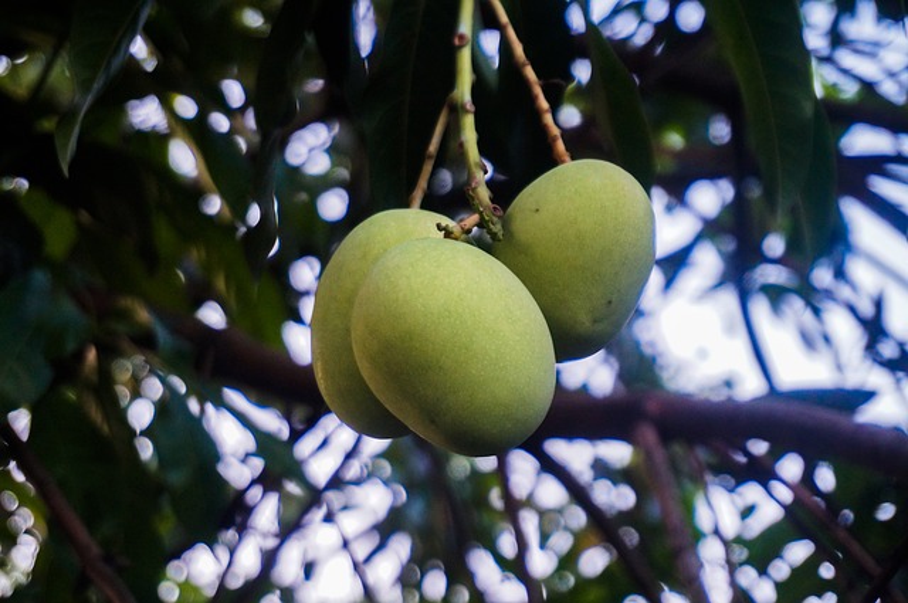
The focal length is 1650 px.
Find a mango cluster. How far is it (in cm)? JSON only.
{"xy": [478, 311], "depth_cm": 66.9}
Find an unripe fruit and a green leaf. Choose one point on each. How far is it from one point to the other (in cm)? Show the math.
Unripe fruit: pixel (341, 308), depth: about 71.9 cm
Green leaf: pixel (619, 108), depth: about 91.7 cm
Offset in the image plane: about 17.9 cm
Depth offset = 91.7 - 71.9 = 19.8 cm
Distance = sqrt(offset in the image plane^2 + depth offset^2) = sqrt(17.9^2 + 19.8^2) = 26.7 cm
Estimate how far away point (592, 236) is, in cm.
71.9
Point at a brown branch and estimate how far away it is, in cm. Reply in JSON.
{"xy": [430, 156], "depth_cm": 77.4}
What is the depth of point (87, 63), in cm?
84.9
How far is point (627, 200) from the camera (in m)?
0.73
